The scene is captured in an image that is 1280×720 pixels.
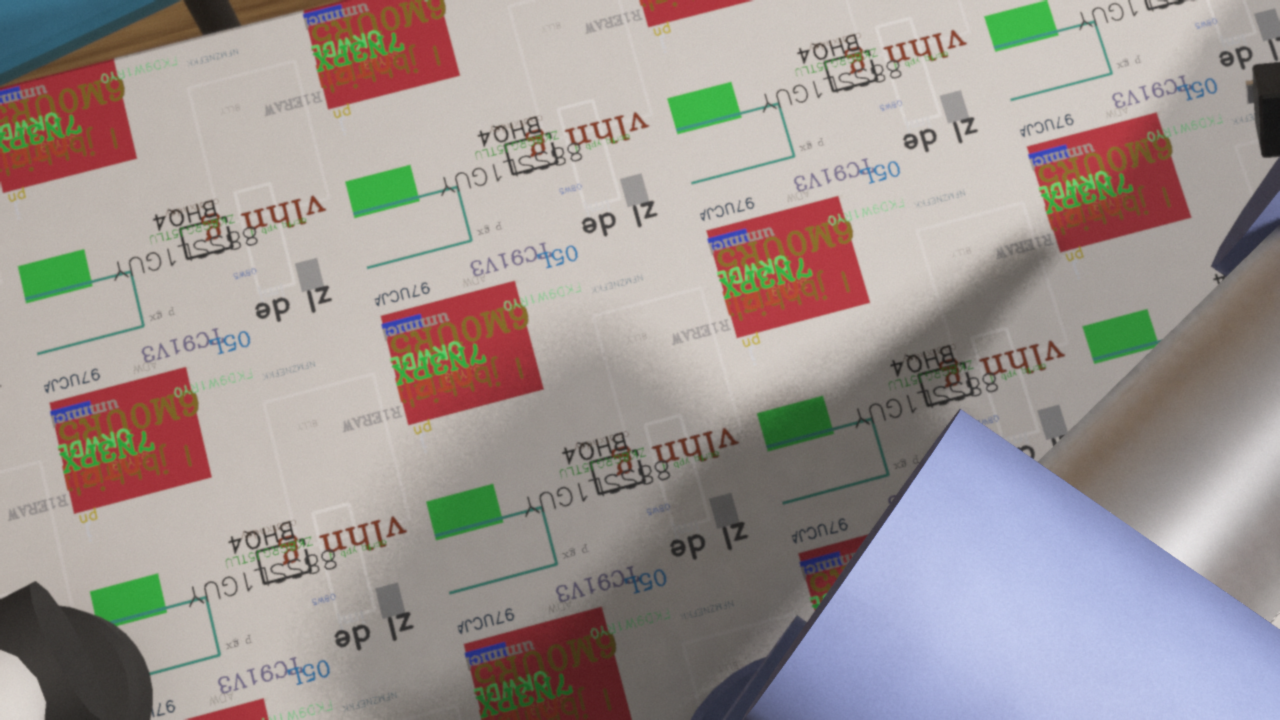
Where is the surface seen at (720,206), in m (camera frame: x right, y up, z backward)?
(0.038, 0.073, -1.049)

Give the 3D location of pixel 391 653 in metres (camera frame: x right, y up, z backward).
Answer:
(-0.114, -0.135, -1.007)

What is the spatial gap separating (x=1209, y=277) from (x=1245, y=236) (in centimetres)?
32.5

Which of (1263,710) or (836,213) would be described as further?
(836,213)

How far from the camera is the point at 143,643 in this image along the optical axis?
100.8 cm

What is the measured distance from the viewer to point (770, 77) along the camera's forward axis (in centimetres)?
106.2

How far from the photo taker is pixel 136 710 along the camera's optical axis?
38.21 inches

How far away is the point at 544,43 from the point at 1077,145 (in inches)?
10.30

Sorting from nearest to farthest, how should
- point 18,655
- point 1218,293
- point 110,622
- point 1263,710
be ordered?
1. point 1263,710
2. point 1218,293
3. point 18,655
4. point 110,622

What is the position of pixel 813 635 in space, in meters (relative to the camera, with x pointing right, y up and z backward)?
(0.040, -0.064, -0.507)

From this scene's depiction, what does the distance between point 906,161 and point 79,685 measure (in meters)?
0.45

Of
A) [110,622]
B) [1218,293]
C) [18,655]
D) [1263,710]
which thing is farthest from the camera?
[110,622]

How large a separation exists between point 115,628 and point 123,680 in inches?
1.20

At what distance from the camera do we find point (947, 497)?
51.1 cm

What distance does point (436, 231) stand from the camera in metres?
1.05

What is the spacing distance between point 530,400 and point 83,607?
227 mm

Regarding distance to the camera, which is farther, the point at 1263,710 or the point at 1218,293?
the point at 1218,293

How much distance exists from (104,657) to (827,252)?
0.38 m

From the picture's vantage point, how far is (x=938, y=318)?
3.407 feet

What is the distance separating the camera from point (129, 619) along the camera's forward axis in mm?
1010

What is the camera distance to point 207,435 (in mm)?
1027

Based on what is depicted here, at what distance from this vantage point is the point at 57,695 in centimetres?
86.5
